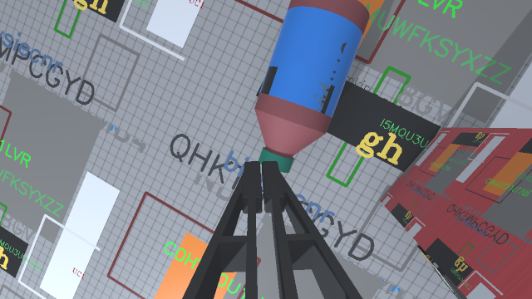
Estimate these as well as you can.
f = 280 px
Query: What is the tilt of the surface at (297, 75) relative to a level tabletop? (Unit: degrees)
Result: 7 degrees
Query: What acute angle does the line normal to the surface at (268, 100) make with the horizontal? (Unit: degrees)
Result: 53 degrees
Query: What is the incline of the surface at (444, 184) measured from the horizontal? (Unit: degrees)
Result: 90 degrees
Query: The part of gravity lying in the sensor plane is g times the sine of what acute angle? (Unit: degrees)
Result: 11 degrees
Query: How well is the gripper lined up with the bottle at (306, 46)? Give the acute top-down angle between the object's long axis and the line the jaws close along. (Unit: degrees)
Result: 70 degrees
